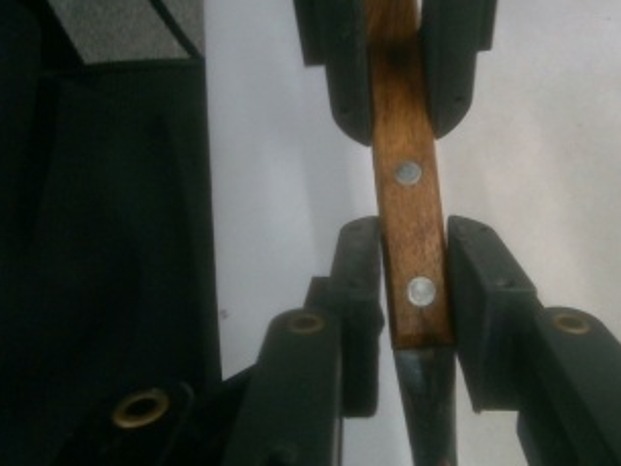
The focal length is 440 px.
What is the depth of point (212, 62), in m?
0.182
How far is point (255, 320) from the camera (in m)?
0.148
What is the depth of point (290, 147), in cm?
17.0
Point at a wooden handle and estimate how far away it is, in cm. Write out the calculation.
Position in the image: (402, 145)
Opposite edges: (376, 164), (435, 158)
Apparent size = sqrt((435 - 376)^2 + (164 - 158)^2) = 59 px
Physical size ≈ 1.1 cm
Distance = focal length * physical size / apparent size = 440 * 1.1 / 59 = 8.2 cm
